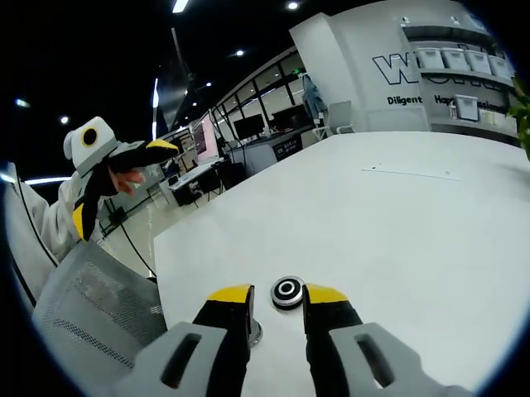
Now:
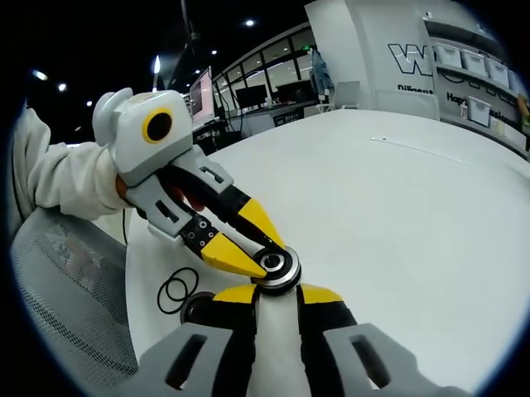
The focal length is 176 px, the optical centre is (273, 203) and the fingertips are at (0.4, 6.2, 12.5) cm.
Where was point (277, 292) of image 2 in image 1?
[288, 308]
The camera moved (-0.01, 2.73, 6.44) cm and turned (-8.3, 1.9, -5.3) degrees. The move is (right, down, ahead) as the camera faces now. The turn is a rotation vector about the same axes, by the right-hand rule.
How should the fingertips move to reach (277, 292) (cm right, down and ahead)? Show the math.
In image 1: (288, 308)
Lens distortion: too large to triangulate
Depth: about 12.3 cm
Right of the camera: about 0.3 cm
Down from the camera: about 6.9 cm
Offset = (right, down, depth) - fingertips = (0.3, 6.9, 12.3) - (0.4, 6.2, 12.5) = (-0.1, 0.7, -0.2) cm
Between the fingers? yes
